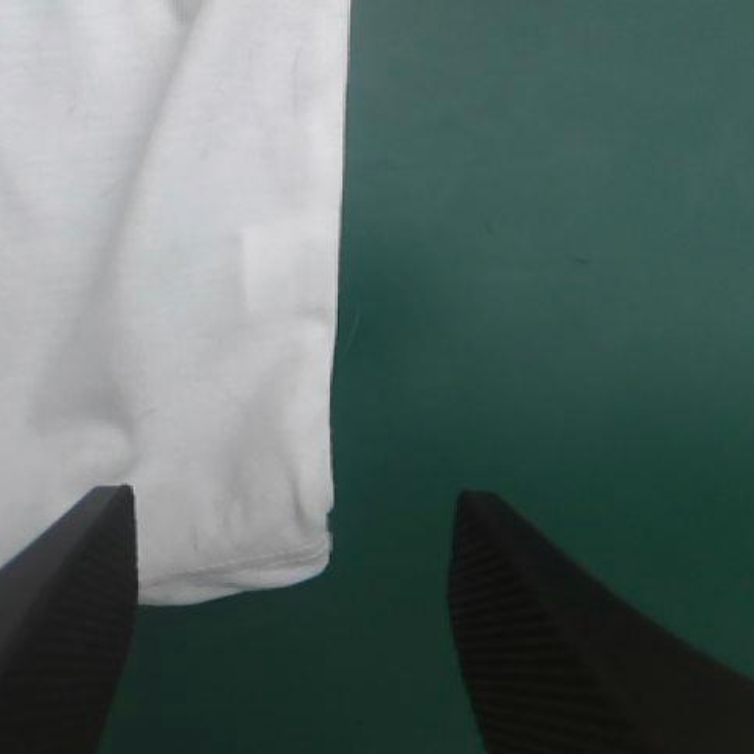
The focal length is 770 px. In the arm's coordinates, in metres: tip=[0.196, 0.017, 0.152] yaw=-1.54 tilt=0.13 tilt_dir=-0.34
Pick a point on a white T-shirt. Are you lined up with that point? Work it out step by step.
White T-shirt: at (62, 208)
Going straight down, the gripper lands at: (276, 399)
Gap right in the image ≈ -0.052 m
Gap up in the image ≈ 0.047 m
Image right, in the arm's axes = (cos(yaw), sin(yaw)) = (cos(-1.54), sin(-1.54)) = (0.031, -1.000)
Image up, in the arm's axes = (-sin(yaw), cos(yaw)) = (1.000, 0.031)
Move = gap right * image right + gap up * image up = -0.052 * (0.031, -1.000) + 0.047 * (1.000, 0.031) = (0.045, 0.053) m
New position = tip + move = (0.196, 0.017) + (0.045, 0.053) = (0.241, 0.070) m
Distance to move = sqrt(0.045^2 + 0.053^2) = 0.070 m
Lined up (within 0.02 m)? 0.070 >= 0.02, so no
